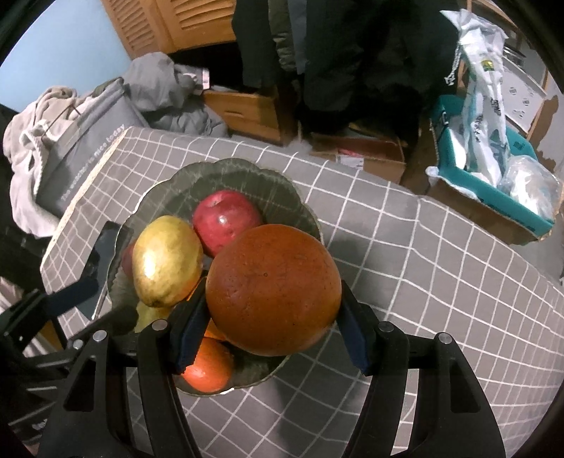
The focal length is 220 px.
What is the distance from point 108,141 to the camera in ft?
1.16

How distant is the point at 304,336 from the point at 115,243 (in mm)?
251

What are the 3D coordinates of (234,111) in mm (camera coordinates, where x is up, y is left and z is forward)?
(436, 170, 708)

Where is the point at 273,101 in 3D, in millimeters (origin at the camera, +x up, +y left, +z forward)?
(395, 22, 592)

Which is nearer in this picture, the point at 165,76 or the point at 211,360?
the point at 211,360

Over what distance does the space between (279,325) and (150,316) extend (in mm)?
137

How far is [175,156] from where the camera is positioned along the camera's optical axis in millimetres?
305

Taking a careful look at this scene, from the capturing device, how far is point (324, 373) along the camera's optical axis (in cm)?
15.7

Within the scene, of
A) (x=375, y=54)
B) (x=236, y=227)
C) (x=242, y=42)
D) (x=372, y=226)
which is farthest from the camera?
(x=242, y=42)

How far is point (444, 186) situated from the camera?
0.30 meters

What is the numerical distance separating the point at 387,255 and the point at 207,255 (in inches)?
6.79

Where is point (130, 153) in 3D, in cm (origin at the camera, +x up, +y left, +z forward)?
(15.1, 29.8, 33.8)

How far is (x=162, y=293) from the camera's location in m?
0.14

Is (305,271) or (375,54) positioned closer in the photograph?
(305,271)

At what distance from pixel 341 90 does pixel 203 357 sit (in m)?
0.46

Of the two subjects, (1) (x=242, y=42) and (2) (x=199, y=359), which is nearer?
(2) (x=199, y=359)

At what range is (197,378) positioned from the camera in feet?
0.40

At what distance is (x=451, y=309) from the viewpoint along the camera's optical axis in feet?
0.55

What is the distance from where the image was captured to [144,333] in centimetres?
6.4

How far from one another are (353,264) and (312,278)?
0.430 feet

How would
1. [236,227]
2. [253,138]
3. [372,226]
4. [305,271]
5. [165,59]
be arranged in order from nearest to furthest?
[305,271], [236,227], [372,226], [165,59], [253,138]

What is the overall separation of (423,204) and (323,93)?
294 mm

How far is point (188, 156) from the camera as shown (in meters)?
0.30
